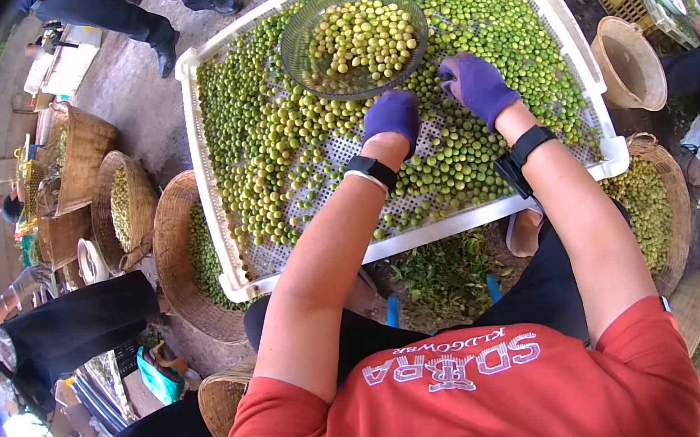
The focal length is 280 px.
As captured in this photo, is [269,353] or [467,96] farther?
[467,96]

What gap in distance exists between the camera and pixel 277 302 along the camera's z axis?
271mm

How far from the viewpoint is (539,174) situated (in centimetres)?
26.6

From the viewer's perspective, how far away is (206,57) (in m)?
0.528

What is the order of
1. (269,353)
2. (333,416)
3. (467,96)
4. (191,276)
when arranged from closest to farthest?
(333,416), (269,353), (467,96), (191,276)

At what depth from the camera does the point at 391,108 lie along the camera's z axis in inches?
13.99

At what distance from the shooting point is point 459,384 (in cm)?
19.1

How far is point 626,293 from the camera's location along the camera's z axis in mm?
144

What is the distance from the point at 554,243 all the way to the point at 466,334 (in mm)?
177

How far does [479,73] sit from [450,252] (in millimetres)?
515

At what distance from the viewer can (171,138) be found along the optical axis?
39.57 inches

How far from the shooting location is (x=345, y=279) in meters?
0.309

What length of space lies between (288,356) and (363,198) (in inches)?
7.63

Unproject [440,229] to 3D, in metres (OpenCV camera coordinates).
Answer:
(0.138, 0.017, 0.410)

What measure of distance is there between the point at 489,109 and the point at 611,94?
0.622 m

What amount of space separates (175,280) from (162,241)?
14.9cm

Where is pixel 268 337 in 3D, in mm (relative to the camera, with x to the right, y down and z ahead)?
(-83, 116, 247)

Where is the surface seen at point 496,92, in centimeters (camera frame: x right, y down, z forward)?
(18.3, -16.4, 29.0)

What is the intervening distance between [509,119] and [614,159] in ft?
0.847

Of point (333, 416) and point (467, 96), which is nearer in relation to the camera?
point (333, 416)

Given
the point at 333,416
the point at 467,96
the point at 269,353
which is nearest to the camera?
the point at 333,416

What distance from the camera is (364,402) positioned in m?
0.200

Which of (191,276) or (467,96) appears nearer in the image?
(467,96)
